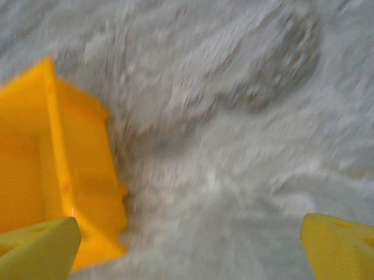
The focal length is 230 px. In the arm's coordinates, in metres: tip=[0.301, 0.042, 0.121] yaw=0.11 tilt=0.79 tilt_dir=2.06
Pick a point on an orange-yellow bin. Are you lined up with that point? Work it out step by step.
Orange-yellow bin: at (47, 169)
Where the gripper would land if lowered vertically: (236, 214)
Error right in the picture ≈ -0.217 m
Error up in the picture ≈ 0.052 m
Picture right, in the arm's axes = (cos(yaw), sin(yaw)) = (cos(0.11), sin(0.11)) = (0.994, 0.110)
Picture up, in the arm's axes = (-sin(yaw), cos(yaw)) = (-0.110, 0.994)
Move = error right * picture right + error up * picture up = -0.217 * (0.994, 0.110) + 0.052 * (-0.110, 0.994) = (-0.221, 0.028) m
Goal = tip + move = (0.301, 0.042) + (-0.221, 0.028) = (0.080, 0.070) m
Distance to move = sqrt((-0.221)^2 + 0.028^2) = 0.223 m
Lined up (within 0.02 m)? 0.223 >= 0.02, so no
